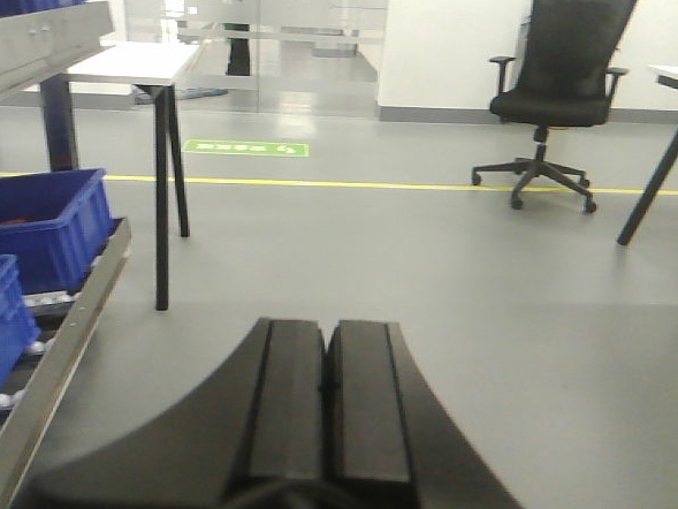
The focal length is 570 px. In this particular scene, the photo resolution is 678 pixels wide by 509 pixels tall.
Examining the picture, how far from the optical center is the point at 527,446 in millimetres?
1390

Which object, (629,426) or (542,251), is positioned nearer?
(629,426)

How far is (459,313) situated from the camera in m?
1.89

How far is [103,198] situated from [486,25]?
3398 millimetres

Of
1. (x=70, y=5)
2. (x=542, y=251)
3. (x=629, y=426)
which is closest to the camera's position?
(x=70, y=5)

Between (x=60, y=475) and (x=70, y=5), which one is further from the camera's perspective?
(x=70, y=5)

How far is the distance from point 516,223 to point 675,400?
3.776 ft

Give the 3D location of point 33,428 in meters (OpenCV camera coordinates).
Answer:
(-0.498, 0.285, 0.923)

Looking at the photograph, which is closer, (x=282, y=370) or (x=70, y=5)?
(x=282, y=370)

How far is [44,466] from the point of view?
48.58 inches

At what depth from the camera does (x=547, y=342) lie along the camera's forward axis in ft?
5.84

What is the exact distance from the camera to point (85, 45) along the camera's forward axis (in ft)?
3.88

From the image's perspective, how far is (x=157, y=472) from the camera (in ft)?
0.21

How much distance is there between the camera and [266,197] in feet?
8.84

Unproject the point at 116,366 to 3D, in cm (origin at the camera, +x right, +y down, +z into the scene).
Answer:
(-60.0, 30.3, 152.9)

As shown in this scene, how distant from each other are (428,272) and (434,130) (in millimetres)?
2165

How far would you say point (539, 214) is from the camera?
2717 millimetres

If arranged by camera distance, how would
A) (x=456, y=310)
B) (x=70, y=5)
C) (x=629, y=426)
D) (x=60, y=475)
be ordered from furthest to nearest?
1. (x=456, y=310)
2. (x=629, y=426)
3. (x=70, y=5)
4. (x=60, y=475)

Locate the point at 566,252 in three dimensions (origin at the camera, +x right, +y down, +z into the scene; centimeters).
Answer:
(92.5, -0.9, 236.0)

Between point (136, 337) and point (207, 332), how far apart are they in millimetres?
204

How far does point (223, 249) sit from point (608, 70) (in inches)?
74.62

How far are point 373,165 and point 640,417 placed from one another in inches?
81.10

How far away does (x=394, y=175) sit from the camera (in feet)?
10.18
